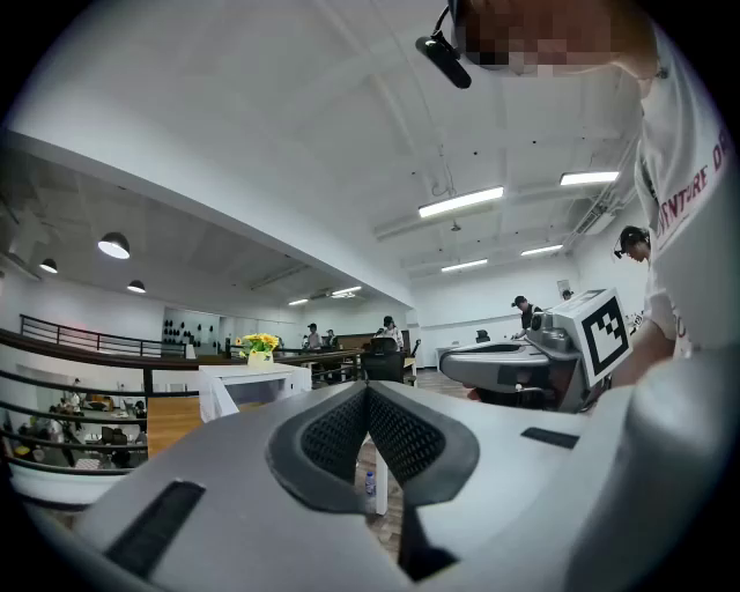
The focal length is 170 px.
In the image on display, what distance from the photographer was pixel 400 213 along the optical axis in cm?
333.7

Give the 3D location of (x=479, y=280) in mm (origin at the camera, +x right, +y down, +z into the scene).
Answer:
(3466, -506, 4963)

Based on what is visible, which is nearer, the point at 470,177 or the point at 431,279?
the point at 470,177

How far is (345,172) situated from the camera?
237.3 centimetres

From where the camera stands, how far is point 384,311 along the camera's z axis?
228.51 inches

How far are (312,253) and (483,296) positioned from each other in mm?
5117

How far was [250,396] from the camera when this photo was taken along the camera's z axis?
729mm

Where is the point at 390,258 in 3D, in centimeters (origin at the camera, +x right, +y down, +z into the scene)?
(53.5, -96.8, 435.6)

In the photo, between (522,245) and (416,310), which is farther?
(416,310)

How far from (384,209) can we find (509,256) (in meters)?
4.03

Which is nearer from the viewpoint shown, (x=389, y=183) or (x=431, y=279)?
(x=389, y=183)

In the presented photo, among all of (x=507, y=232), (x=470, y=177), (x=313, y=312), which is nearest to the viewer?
(x=470, y=177)

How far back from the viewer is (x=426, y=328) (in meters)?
5.46

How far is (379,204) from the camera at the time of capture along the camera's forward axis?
3072mm

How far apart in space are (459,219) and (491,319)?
10.670 ft

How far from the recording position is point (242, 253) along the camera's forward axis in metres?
3.71

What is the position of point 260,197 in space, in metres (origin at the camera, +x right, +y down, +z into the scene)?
(-1.054, -0.968, 1.406)

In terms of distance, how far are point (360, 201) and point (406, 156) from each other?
45.21 inches

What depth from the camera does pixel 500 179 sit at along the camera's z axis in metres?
2.29

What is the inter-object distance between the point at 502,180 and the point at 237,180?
3.84 metres

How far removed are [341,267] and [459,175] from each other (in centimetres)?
244.2

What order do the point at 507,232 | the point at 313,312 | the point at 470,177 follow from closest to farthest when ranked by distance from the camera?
the point at 470,177, the point at 507,232, the point at 313,312

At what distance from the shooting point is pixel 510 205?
8.719 ft
